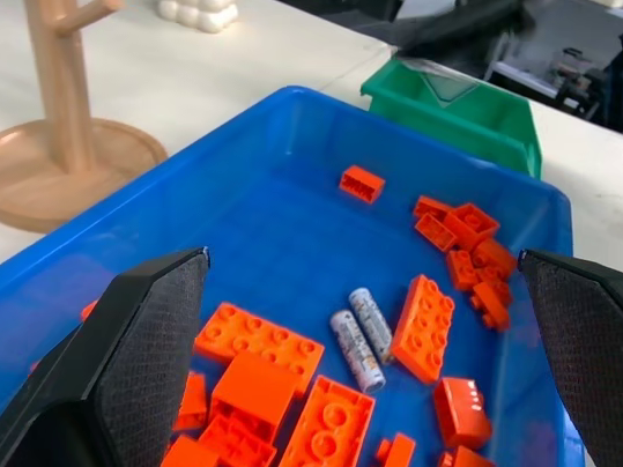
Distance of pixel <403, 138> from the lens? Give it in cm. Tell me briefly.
About 35.1 cm.
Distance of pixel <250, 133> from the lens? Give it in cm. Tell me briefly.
About 31.5 cm.
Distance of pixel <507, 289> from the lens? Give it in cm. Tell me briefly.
About 29.6 cm.
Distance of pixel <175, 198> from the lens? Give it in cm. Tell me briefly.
About 25.7 cm.
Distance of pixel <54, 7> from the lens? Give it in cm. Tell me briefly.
About 24.7 cm.
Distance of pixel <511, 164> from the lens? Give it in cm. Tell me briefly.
About 34.4 cm.
